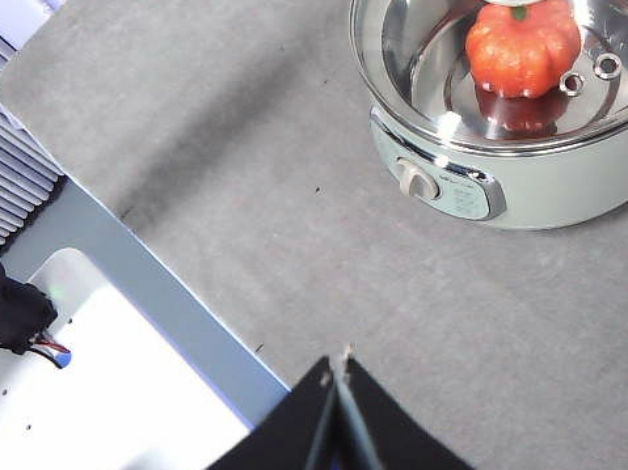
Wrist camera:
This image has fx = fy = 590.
**Question:** Can you tell how far the spot at <467, 62> is from the camera? Roughly is fine. Reply in plain English.
**Answer:** About 21in from the camera.

**Question:** How far apart are the spot at <159, 253> and the spot at <36, 135> in real space, point to point? Roughly is fine. Reply in plain English.
**Answer:** Straight line: 10in.

**Question:** Okay, the spot at <304, 76> versus the spot at <563, 68>: which one's closer to the camera? Reply in plain English.
**Answer:** The spot at <563, 68> sits closer.

**Question:** Now determine: the spot at <36, 135> or the spot at <33, 468>, which is farther from the camera? Reply in plain English.
**Answer:** The spot at <36, 135>.

